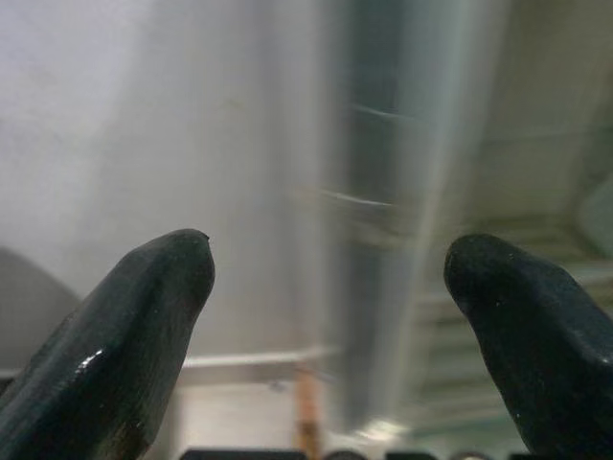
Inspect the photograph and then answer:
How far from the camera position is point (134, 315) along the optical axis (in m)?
0.063

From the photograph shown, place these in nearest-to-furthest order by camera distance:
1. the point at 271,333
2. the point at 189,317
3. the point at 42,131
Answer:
the point at 189,317 < the point at 42,131 < the point at 271,333

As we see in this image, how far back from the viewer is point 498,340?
81mm

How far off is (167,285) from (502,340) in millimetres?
68

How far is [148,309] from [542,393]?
0.071m

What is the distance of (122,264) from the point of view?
7.3 centimetres

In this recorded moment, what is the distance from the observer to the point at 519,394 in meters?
0.074

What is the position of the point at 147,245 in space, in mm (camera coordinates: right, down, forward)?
(-34, 4, 81)

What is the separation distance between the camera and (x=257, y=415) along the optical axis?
0.840m

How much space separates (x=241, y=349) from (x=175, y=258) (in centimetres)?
83.2

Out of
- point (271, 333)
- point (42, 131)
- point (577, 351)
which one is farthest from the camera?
point (271, 333)

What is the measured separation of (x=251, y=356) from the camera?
0.885 metres

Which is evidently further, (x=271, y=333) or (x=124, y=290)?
(x=271, y=333)

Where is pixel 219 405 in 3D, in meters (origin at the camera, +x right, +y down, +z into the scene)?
(-0.196, 0.392, 0.854)

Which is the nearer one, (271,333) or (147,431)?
(147,431)

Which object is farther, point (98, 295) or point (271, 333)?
point (271, 333)

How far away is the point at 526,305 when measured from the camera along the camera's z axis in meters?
0.071

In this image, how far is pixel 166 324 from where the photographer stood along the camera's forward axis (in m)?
0.072

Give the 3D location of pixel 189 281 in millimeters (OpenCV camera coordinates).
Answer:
(-25, 11, 82)

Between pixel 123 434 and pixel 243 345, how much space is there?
824 millimetres

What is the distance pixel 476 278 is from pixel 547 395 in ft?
0.088

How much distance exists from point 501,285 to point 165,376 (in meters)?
0.070

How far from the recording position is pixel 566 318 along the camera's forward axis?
0.063 meters
